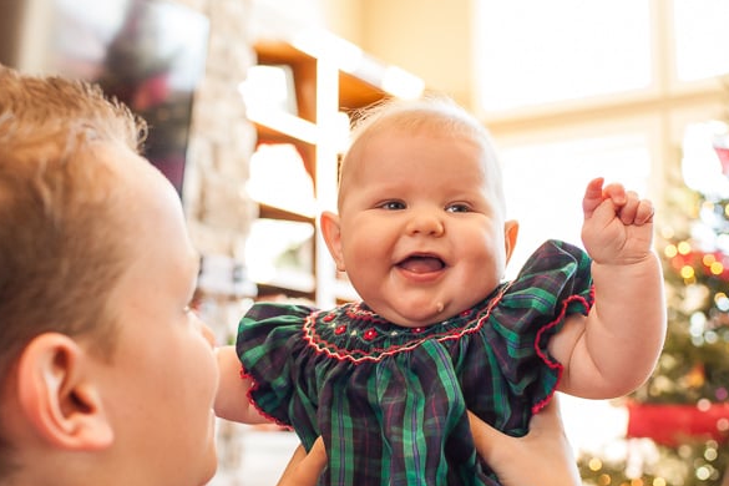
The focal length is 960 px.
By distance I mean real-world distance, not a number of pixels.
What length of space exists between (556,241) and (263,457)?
3473 mm

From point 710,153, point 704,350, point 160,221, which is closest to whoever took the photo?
point 160,221

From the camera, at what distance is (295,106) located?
16.8ft

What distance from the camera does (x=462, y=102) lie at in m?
5.76

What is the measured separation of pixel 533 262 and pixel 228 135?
9.55ft

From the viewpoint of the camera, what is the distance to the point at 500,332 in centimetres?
103

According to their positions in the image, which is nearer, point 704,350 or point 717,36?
point 704,350

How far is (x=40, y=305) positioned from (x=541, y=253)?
2.15ft

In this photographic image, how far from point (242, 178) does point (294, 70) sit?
1.47m

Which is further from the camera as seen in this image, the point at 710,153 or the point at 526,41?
the point at 526,41

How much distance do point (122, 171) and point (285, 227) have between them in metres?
4.22

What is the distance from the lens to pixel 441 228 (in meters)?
1.10

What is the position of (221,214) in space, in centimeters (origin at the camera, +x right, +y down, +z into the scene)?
(-55, -11, 376)

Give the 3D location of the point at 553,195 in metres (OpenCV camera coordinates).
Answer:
(1.10, -0.28, 5.57)

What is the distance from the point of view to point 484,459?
0.99 meters

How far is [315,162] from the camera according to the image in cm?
503

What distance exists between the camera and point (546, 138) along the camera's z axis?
5.60m

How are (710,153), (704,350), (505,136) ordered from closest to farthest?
(704,350) < (710,153) < (505,136)

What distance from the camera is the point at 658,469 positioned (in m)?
3.38

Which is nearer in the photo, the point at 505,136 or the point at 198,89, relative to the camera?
the point at 198,89

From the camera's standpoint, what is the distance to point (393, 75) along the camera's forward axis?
5.59 metres

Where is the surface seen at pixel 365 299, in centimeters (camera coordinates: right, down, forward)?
(0, 7, 117)

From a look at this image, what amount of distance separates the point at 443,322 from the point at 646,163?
446 cm
